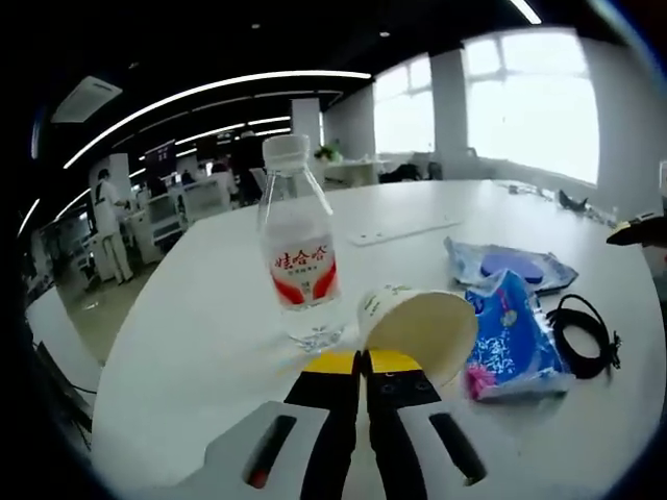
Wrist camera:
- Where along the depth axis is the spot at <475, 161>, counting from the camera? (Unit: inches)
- 57 in
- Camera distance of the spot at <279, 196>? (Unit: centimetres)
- 13 cm
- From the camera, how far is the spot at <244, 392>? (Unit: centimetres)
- 14 cm
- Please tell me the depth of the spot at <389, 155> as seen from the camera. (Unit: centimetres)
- 383 cm
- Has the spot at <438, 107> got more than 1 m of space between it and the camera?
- yes
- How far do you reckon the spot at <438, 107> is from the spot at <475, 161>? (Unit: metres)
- 1.73 m
